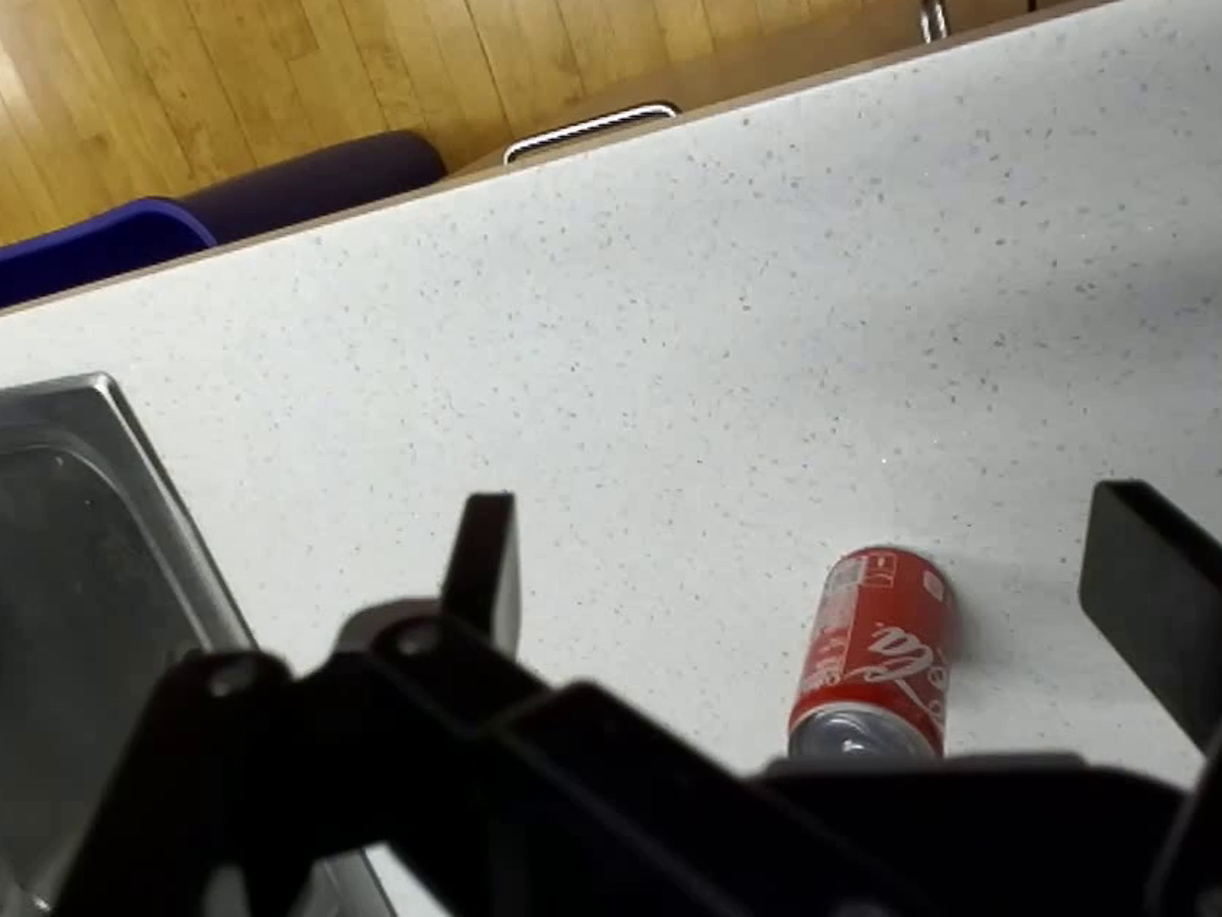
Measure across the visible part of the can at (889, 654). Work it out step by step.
True size ≈ 5.2 cm
Endpoints: (809, 649), (946, 658)
Size in pixels = √((946 − 809)² + (658 − 649)²) = 137 px
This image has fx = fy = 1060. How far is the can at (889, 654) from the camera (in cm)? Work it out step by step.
Depth = focal length × true size ÷ size in pixels = 1060 × 5.2 ÷ 137 = 40.2 cm
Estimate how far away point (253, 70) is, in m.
1.69
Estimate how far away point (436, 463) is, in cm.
52.3
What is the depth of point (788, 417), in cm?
44.9
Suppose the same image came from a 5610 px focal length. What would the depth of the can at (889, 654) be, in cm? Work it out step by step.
Depth = focal length × true size ÷ size in pixels = 5610 × 5.2 ÷ 137 = 212.9 cm
